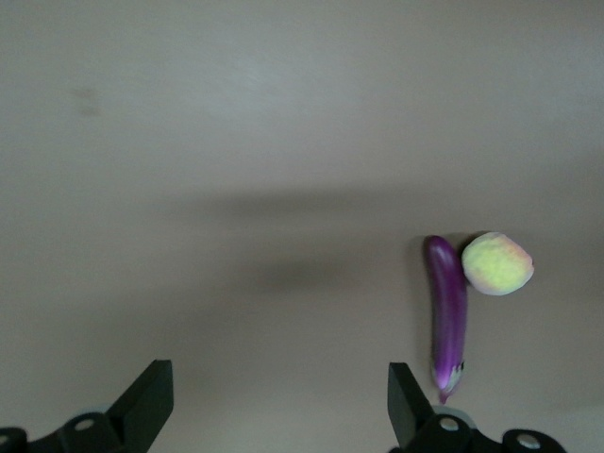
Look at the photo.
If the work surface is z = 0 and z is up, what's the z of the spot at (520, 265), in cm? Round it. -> 7
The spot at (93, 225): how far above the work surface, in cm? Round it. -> 0
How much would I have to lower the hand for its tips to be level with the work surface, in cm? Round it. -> 29
